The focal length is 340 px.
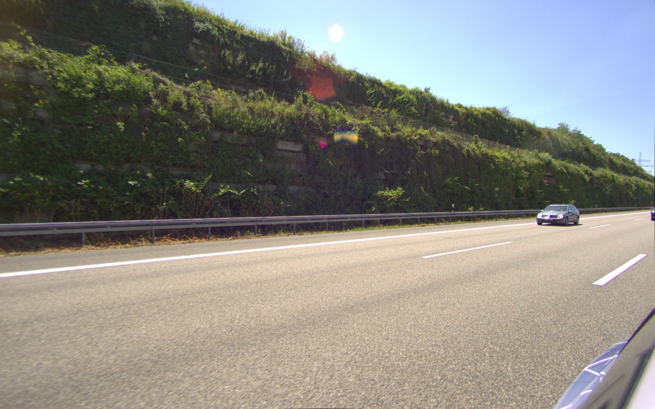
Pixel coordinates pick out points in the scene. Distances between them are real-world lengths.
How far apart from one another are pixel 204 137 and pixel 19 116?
6.61 metres

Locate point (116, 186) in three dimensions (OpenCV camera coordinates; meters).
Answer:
(-8.14, -0.53, 13.34)

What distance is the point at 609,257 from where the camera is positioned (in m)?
8.91

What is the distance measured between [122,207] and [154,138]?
10.7ft

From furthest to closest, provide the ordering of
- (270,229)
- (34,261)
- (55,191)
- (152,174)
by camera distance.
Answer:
(270,229) > (152,174) > (55,191) > (34,261)

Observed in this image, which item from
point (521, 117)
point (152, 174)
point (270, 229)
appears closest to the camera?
point (152, 174)

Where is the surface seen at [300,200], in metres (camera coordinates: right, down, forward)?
(-1.28, -0.02, 18.68)

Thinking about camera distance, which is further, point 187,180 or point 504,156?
point 504,156

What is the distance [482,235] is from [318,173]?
972 centimetres

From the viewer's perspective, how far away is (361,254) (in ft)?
30.2

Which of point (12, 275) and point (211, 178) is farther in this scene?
point (211, 178)

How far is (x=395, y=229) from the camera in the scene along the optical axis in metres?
17.4

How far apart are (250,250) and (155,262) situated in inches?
115

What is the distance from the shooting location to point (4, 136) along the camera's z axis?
1146 cm

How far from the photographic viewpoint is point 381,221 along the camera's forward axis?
22.4 metres

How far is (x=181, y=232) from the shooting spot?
45.7ft

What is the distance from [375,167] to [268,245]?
14.6m

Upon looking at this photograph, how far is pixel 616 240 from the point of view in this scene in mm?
13053

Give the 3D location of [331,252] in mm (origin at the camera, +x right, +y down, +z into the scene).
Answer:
(227, 1418, 9649)

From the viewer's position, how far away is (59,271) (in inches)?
273

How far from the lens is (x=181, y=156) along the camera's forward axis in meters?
15.2

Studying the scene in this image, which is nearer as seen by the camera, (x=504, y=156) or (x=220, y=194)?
(x=220, y=194)

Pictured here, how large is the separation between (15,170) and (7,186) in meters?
0.89
